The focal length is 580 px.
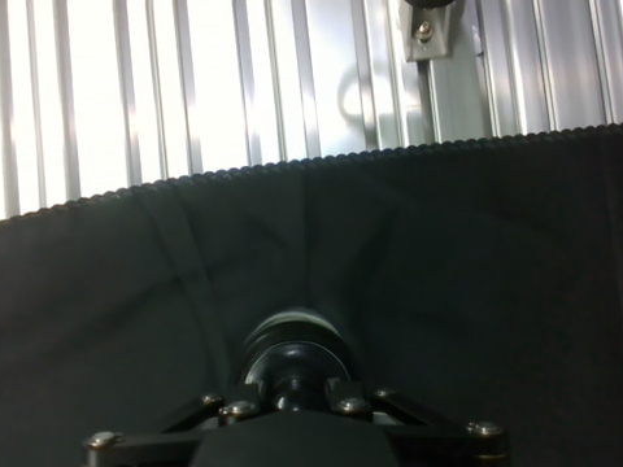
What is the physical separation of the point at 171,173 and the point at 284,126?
0.08 metres

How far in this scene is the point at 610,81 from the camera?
0.40 m

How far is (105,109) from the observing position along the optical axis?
1.263ft

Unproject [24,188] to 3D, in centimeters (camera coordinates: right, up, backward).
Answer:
(-18.6, 2.9, -37.9)

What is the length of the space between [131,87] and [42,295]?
0.477 ft

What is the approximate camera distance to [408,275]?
383 millimetres

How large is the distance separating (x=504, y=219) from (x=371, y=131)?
0.10m

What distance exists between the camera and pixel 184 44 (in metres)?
0.39

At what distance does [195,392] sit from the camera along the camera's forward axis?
0.37 meters

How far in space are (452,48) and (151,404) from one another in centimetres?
30.5

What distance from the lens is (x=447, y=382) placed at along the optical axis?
1.246 feet

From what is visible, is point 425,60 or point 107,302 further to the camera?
point 425,60

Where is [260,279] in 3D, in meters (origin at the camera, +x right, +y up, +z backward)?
(-0.033, -0.030, -0.377)

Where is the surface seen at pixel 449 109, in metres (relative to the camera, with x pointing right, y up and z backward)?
(0.093, 0.083, -0.394)

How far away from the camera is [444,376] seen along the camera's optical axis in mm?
380

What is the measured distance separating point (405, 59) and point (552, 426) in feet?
0.85

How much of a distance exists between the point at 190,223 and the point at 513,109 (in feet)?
0.75

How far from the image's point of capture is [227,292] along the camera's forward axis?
0.38m

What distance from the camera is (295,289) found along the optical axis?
1.239 feet
